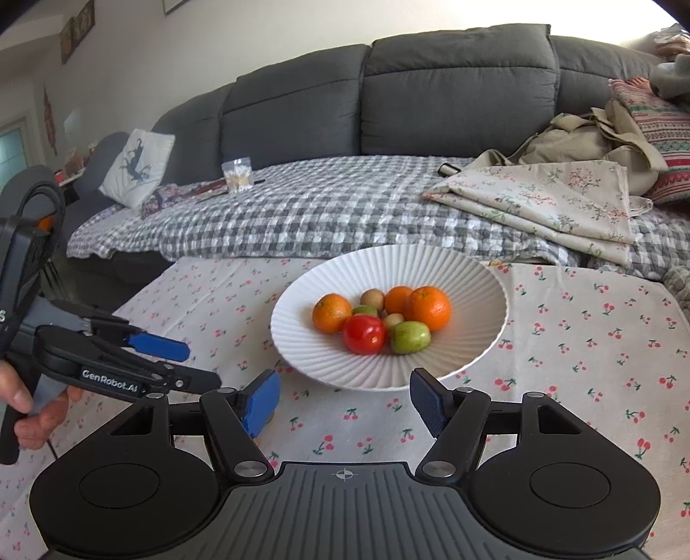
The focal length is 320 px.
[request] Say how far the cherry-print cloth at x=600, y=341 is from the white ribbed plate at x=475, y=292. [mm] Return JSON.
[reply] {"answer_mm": 134}
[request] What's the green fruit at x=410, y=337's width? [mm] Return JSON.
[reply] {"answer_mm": 33}
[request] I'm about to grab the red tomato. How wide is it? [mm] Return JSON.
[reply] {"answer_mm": 37}
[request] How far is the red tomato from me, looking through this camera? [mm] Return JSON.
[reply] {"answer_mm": 260}
